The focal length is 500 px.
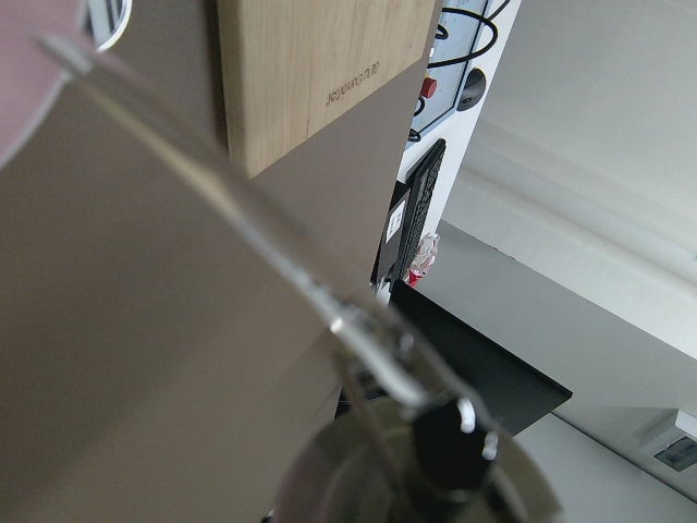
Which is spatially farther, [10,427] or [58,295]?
[10,427]

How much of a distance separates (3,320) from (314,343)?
501mm

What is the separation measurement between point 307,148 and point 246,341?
214 millimetres

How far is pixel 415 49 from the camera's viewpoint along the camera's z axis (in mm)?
451

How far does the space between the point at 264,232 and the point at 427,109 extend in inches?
20.70

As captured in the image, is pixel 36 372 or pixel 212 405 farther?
pixel 212 405

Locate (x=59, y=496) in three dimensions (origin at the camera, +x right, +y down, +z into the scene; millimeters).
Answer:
(-214, 174, 369)

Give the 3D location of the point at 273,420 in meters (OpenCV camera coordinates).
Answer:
(-0.114, 0.240, 0.755)

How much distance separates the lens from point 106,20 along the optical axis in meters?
0.189

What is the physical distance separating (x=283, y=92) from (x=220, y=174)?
6.6 cm

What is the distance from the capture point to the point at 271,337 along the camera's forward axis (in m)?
0.569

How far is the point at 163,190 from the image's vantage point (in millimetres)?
296

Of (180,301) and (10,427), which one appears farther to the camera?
(180,301)

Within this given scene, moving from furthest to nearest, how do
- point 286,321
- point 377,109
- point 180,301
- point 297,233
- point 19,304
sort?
point 286,321
point 377,109
point 297,233
point 180,301
point 19,304

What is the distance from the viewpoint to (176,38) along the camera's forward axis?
247 millimetres

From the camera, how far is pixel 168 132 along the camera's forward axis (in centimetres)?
26.7

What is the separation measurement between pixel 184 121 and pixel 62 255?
0.095m

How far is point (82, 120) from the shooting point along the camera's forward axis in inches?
8.91

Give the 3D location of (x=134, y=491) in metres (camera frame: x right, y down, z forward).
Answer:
(-0.203, 0.219, 0.475)

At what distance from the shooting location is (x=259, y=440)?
2.466 feet

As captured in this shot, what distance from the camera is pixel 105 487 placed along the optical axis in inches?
16.60

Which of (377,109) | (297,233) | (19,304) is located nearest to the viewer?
(19,304)

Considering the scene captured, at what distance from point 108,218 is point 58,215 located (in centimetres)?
3.1
